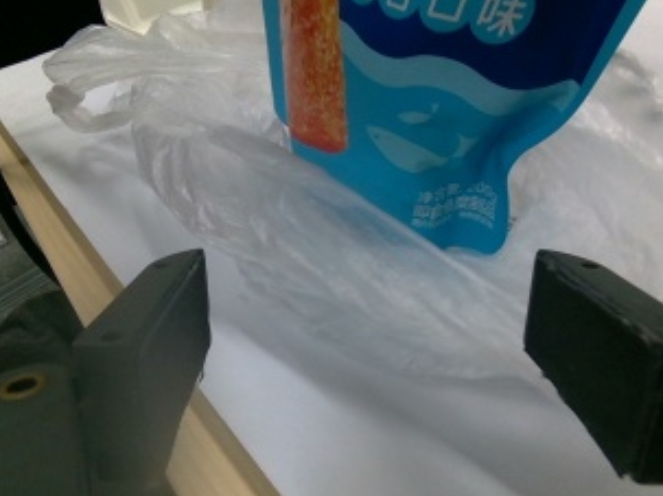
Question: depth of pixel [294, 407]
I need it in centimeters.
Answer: 17.1 centimeters.

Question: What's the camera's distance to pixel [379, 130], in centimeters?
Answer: 18.0 centimeters.

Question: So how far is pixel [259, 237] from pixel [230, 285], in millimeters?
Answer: 26 millimeters.

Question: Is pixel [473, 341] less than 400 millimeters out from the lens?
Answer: Yes.

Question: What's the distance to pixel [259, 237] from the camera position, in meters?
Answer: 0.223 meters.

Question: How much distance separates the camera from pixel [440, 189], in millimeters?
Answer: 187 millimeters.

